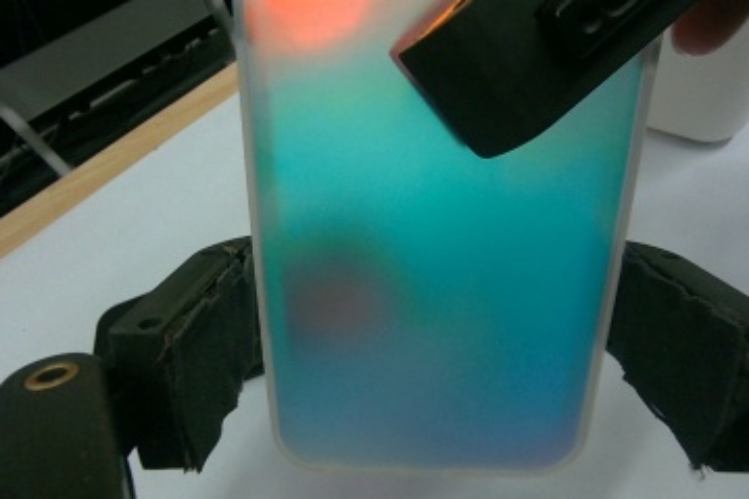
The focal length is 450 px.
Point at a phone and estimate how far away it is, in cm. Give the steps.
Pixel: (437, 251)
Edges: (253, 235), (622, 235)
Size in pixels = 622 - 253 = 369 px
Physical size ≈ 6.4 cm
Depth = focal length · physical size / size in pixels = 450 · 6.4 / 369 = 7.8 cm
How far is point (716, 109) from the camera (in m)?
0.240
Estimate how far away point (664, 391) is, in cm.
8.1
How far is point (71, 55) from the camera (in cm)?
139.4
